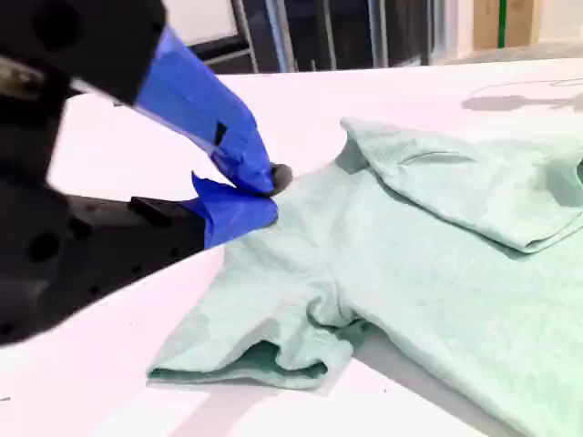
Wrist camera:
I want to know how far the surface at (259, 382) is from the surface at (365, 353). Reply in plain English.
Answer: The real-world distance between the surface at (259, 382) and the surface at (365, 353) is approximately 39mm.
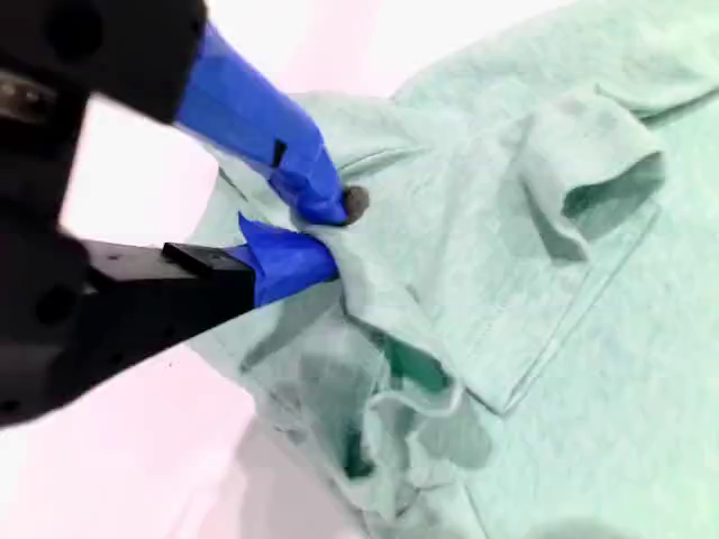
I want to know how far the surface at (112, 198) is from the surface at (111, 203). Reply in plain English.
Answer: The real-world distance between the surface at (112, 198) and the surface at (111, 203) is approximately 4mm.
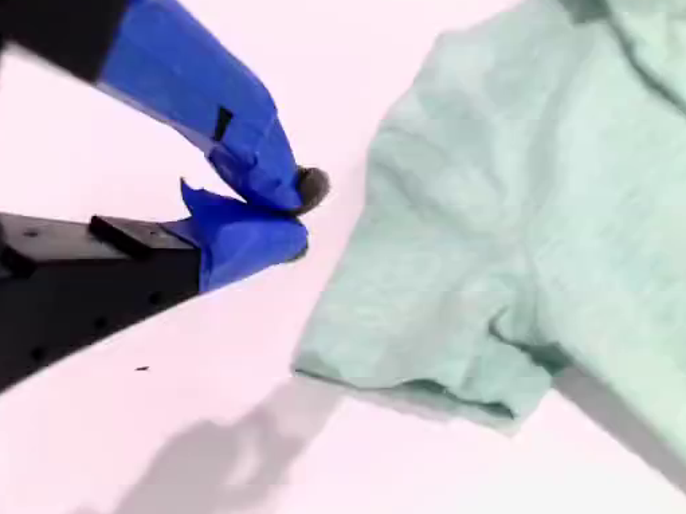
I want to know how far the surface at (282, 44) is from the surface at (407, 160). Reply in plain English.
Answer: The real-world distance between the surface at (282, 44) and the surface at (407, 160) is approximately 118mm.
